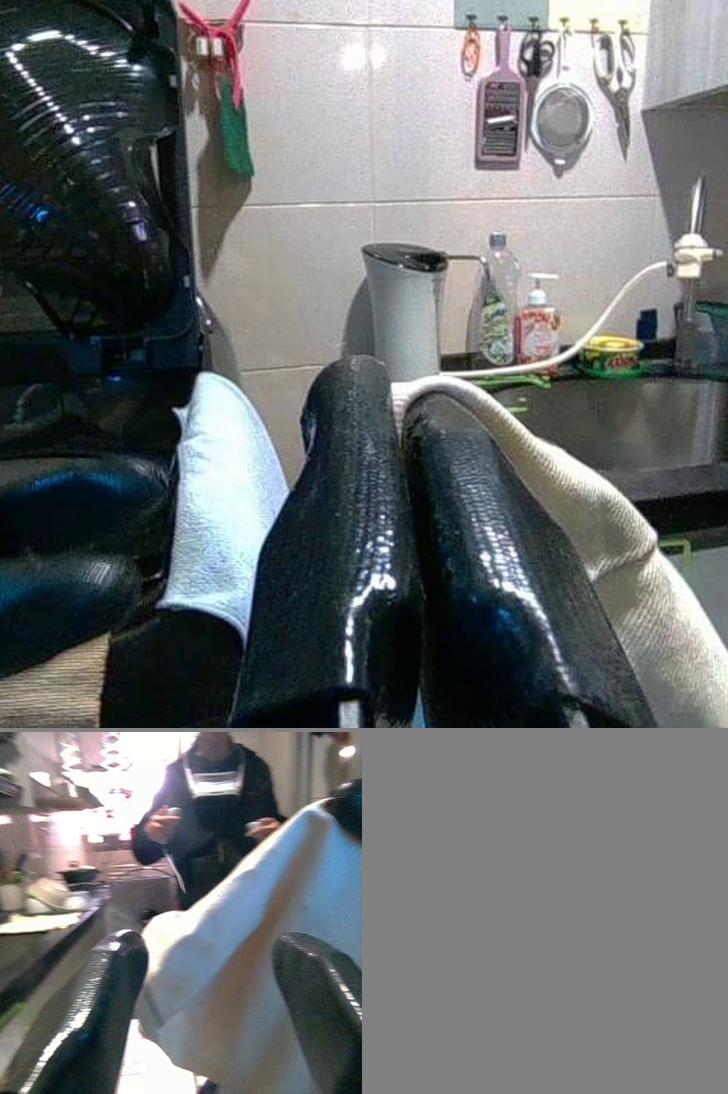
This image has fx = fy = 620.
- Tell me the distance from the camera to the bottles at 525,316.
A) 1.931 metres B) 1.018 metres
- B
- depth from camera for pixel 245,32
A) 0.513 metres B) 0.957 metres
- B
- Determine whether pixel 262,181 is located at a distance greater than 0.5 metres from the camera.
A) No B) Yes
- B
